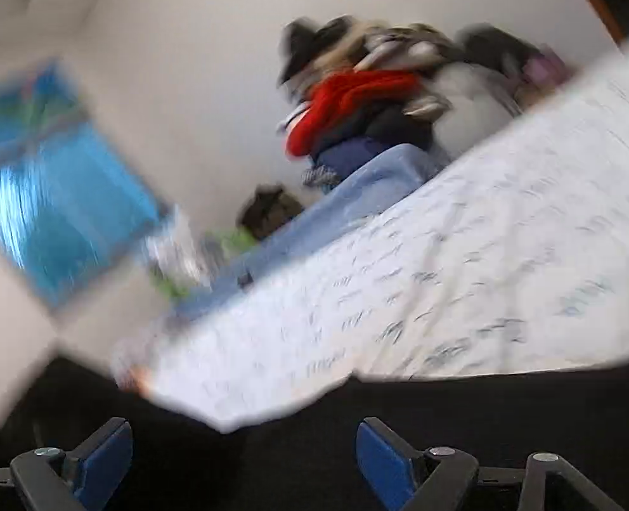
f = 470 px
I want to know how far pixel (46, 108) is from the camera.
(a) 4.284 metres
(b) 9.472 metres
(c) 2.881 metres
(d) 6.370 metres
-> c
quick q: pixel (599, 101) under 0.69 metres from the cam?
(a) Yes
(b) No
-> a
